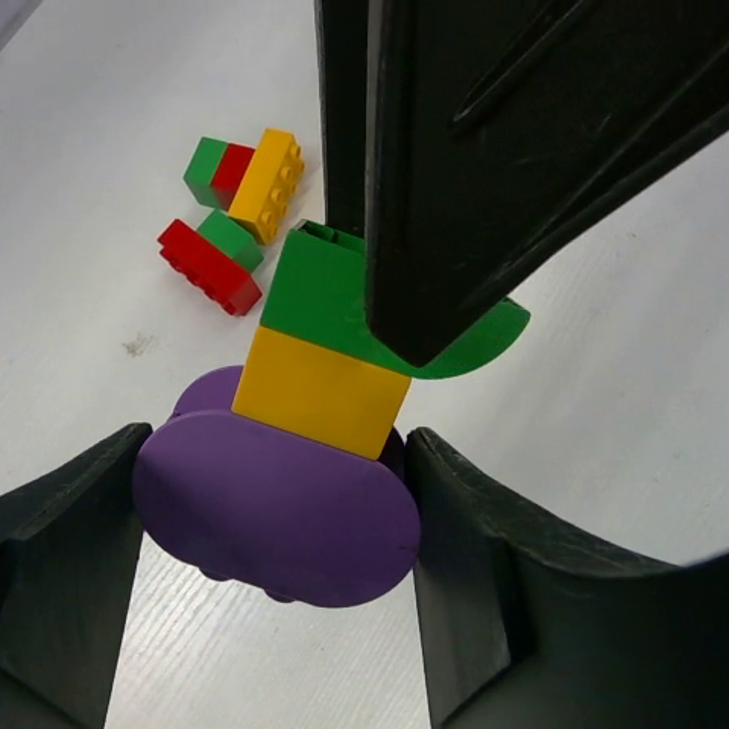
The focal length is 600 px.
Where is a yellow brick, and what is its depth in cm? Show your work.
Location: (302, 388)
Edges: (245, 368), (393, 419)
Span in pixels = sqrt((393 - 245)^2 + (419 - 368)^2) = 157 px
Physical span: about 2.9 cm
Distance = focal length * physical span / span in pixels = 600 * 2.9 / 157 = 11.1 cm
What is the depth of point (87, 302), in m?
0.392
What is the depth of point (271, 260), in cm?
37.6
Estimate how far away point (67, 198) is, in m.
0.417
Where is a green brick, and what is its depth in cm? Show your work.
Location: (217, 228)
Edges: (207, 218), (259, 262)
Span in pixels = sqrt((259 - 207)^2 + (262 - 218)^2) = 68 px
Physical span: about 4.1 cm
Distance = focal length * physical span / span in pixels = 600 * 4.1 / 68 = 36.2 cm
